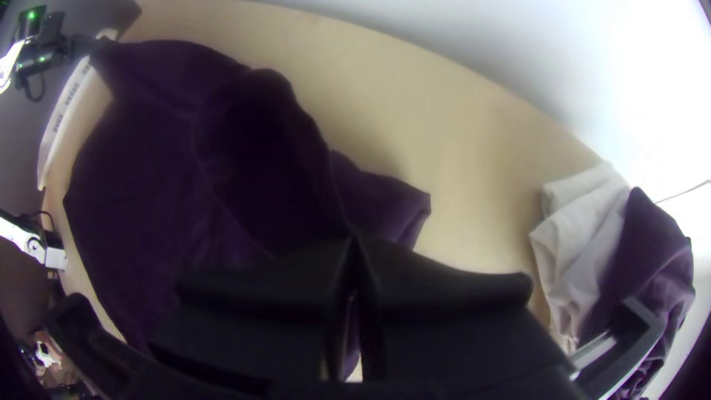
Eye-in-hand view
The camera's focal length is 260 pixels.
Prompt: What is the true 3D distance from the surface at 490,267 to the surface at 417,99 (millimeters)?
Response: roughly 206mm

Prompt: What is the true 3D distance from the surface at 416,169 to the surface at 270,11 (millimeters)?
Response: roughly 345mm

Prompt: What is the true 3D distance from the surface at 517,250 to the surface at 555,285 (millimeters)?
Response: roughly 64mm

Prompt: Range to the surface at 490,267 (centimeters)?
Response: roughly 22.6cm

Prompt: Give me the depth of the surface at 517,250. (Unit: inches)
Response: roughly 9.0in

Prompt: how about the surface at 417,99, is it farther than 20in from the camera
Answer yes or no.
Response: no

